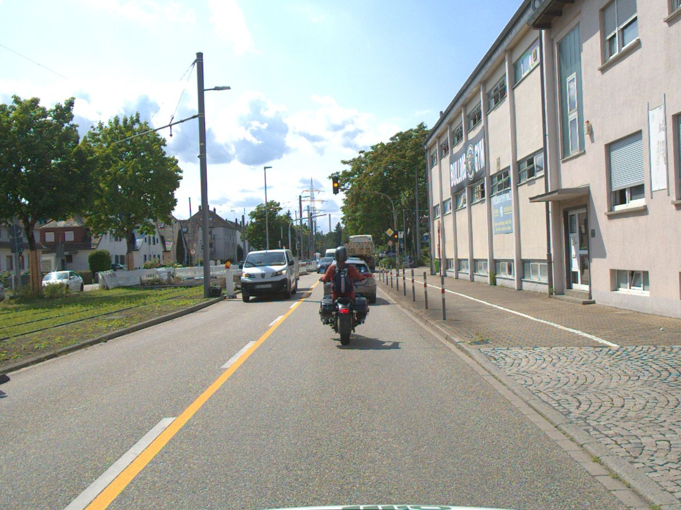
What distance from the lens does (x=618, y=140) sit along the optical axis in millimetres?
15031

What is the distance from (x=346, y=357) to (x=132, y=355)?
12.9 ft

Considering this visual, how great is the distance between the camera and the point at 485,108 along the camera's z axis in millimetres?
27803

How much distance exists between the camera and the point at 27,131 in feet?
106

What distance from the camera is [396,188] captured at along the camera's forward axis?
77.4 meters

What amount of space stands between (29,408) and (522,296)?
15.3m

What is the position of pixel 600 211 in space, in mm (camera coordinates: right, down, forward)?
(6154, -973, 16100)

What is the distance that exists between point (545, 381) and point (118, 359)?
22.8 feet

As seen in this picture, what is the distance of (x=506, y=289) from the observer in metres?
23.9

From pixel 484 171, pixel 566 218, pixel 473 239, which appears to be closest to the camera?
pixel 566 218

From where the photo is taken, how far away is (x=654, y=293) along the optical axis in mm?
13441

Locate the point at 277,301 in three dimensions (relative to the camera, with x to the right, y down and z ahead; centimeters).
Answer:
(-238, 167, 2608)

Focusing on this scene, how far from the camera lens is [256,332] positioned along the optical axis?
14362 mm

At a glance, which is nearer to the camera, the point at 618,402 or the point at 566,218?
the point at 618,402

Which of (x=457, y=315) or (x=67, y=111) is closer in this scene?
(x=457, y=315)

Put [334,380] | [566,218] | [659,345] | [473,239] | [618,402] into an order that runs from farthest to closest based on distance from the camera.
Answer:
[473,239] → [566,218] → [659,345] → [334,380] → [618,402]

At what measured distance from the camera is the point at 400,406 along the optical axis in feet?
22.7

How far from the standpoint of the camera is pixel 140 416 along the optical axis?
22.2ft

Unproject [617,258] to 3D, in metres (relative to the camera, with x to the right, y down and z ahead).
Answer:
(6.20, 0.08, 15.21)

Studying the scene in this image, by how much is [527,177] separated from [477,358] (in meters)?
13.6

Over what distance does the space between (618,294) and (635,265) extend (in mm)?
1066

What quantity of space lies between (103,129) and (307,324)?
42388mm
